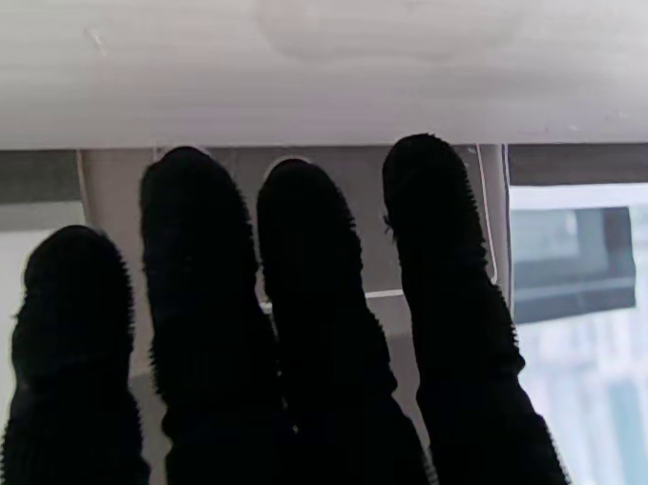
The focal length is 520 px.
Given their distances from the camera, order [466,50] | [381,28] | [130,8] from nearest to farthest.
[130,8] → [381,28] → [466,50]

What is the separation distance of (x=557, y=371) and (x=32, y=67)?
558mm

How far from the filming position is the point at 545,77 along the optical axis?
0.341 metres

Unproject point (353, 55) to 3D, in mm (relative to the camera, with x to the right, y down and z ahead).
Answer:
(17, -105, 285)

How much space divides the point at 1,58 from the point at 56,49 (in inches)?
1.23

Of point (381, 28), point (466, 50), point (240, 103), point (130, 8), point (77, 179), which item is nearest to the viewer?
point (130, 8)

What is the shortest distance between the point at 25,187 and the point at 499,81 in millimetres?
388

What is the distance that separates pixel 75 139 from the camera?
418 millimetres

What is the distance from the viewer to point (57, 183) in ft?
1.522

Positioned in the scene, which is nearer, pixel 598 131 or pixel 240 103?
pixel 240 103

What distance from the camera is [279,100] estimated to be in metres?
0.355

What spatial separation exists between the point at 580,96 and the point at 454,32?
18.4 centimetres

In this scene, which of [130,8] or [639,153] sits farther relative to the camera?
[639,153]

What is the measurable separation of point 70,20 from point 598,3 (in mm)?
243

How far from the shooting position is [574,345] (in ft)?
1.902

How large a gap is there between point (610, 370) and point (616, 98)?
344 mm

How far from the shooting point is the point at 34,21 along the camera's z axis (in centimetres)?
23.1

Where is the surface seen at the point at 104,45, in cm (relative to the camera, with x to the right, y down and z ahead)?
(-10.3, -9.5, 25.7)

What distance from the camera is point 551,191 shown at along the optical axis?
0.583m

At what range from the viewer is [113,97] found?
0.331 meters

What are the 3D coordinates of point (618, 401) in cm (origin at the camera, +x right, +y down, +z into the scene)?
(34.9, 18.8, 58.9)

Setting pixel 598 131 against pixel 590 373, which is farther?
pixel 590 373

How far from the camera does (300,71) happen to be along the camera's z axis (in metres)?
0.304
